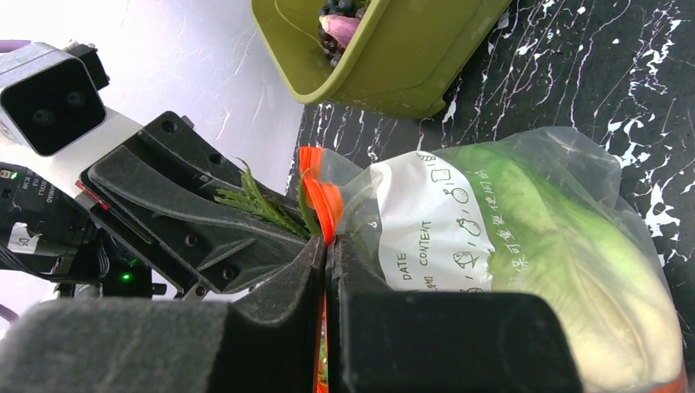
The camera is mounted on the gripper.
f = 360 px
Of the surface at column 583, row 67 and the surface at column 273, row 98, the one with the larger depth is the surface at column 273, row 98.
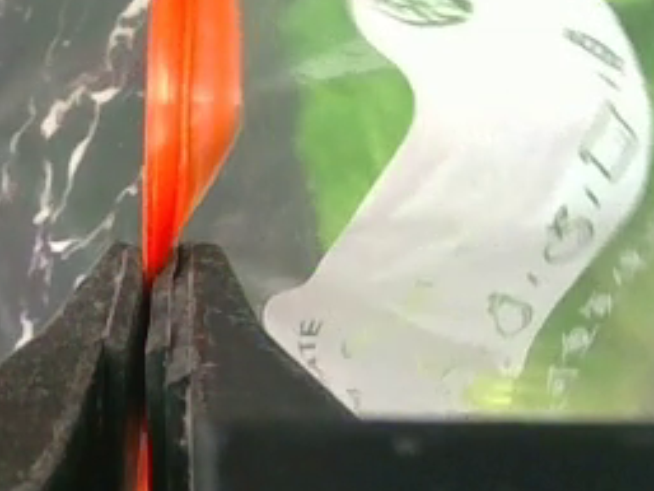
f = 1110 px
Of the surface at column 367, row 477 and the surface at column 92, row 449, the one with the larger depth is the surface at column 92, row 449.
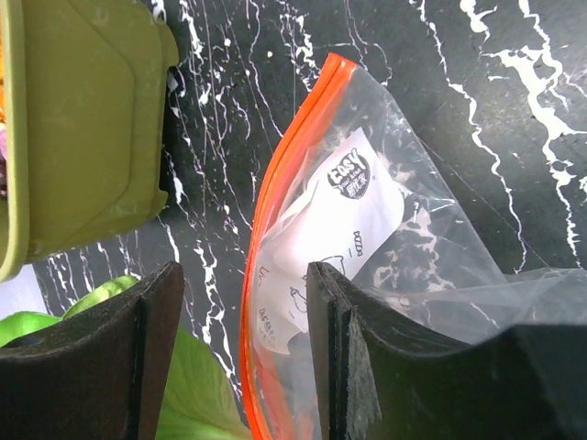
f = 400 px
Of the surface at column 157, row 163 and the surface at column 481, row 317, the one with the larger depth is the surface at column 157, row 163.
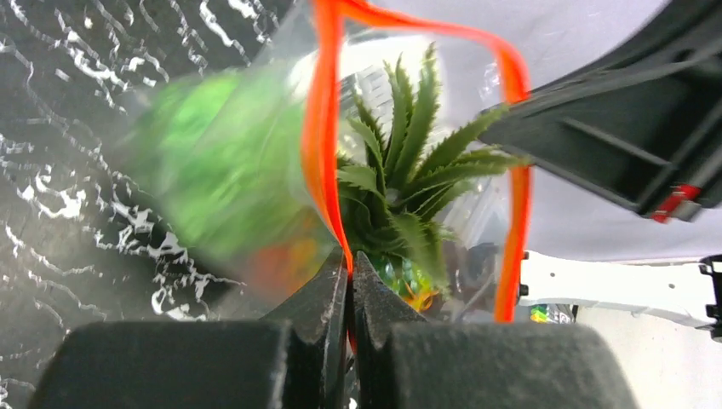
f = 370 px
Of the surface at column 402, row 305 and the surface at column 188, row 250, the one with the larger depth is the surface at column 188, row 250.
